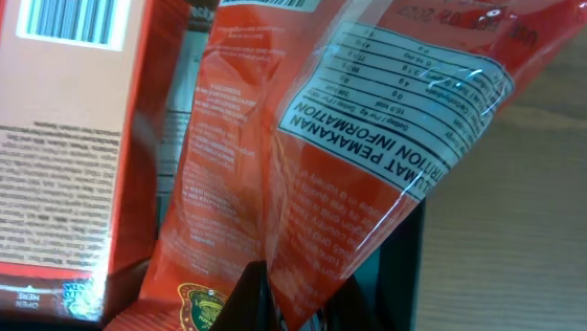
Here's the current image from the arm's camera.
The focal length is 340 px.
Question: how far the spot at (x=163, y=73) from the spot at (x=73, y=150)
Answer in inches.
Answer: They're about 2.0 in apart.

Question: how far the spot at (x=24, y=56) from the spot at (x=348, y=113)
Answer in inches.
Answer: They're about 5.2 in apart.

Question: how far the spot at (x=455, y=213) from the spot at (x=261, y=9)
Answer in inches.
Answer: They're about 7.4 in apart.

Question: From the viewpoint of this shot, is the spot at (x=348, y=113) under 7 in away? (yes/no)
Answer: Yes.

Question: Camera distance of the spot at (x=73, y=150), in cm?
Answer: That's 13.2 cm.

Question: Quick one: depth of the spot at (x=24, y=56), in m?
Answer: Around 0.130 m.

